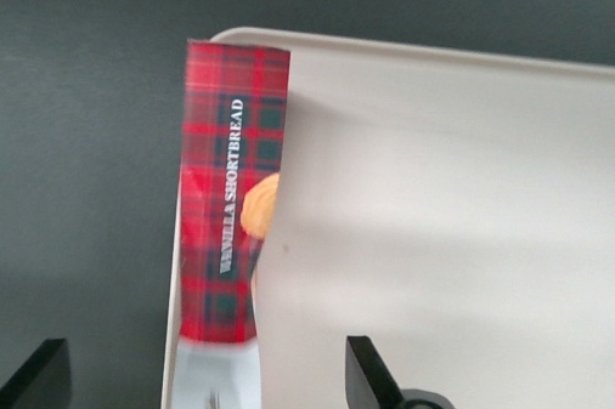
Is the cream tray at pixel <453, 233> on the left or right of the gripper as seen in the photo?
right
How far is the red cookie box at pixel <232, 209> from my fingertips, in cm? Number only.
5.3
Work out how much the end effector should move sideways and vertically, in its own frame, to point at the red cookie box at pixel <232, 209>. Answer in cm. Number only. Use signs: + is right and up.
1.0, 3.9
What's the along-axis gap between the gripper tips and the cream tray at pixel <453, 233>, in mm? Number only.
135
